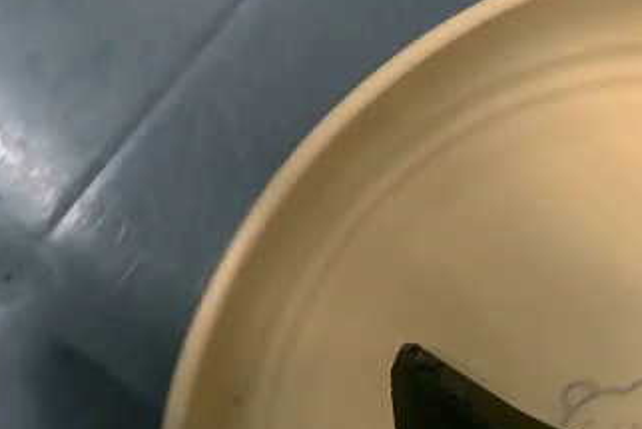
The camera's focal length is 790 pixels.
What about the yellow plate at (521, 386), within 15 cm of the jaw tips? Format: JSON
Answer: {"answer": true}
